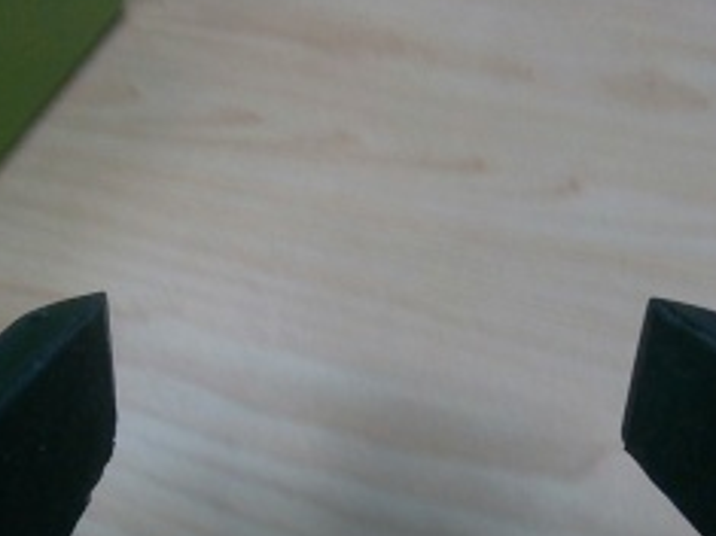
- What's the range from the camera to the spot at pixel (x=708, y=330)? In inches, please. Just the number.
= 3.4
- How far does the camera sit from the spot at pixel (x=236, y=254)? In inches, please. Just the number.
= 8.3
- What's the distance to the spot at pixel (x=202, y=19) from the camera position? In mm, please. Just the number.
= 289
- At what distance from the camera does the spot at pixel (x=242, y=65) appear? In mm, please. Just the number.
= 271
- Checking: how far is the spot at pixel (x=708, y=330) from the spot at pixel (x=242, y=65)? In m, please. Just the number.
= 0.225
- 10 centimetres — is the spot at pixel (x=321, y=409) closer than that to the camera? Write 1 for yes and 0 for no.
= 0
